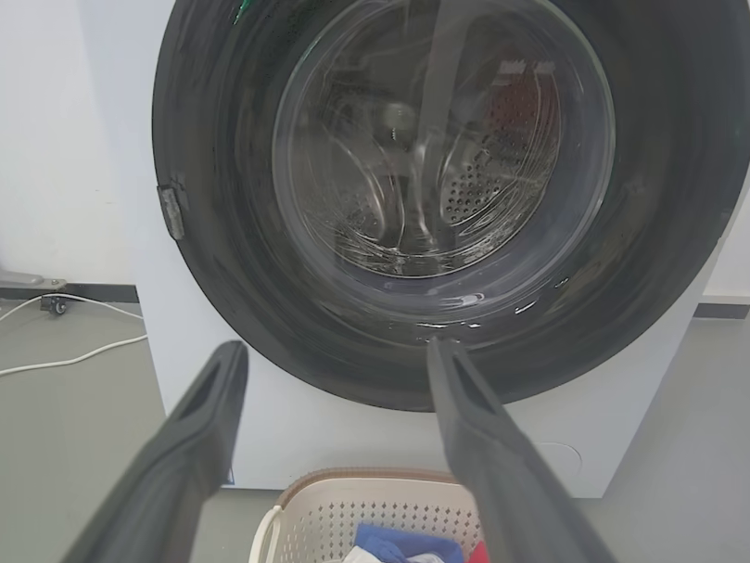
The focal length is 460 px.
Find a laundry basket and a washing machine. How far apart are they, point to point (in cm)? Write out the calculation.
Laundry basket: pixel (404, 499), depth ≈ 54.4 cm
Washing machine: pixel (417, 170), depth ≈ 45.8 cm
Difference across the image ≈ 36.6 cm
Depth difference = 54.4 − 45.8 = 8.6 cm
Total distance = √(difference across the image² + depth difference²) = √(36.6² + 8.6²) = 37.6 cm
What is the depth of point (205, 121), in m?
0.371
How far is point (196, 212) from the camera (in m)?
0.402
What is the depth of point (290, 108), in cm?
40.6
